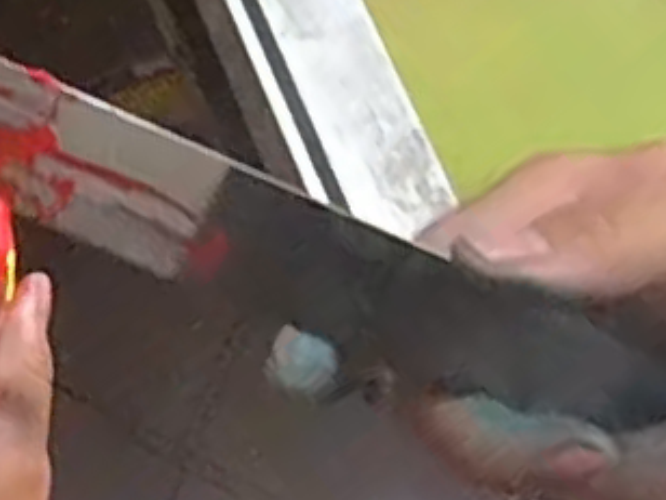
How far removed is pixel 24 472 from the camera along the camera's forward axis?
288 millimetres

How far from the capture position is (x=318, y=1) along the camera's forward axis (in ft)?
1.20

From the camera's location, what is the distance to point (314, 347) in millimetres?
255

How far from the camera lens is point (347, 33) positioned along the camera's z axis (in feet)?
1.19

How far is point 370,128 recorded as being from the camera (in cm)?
35.3

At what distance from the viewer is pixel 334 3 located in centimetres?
36.6
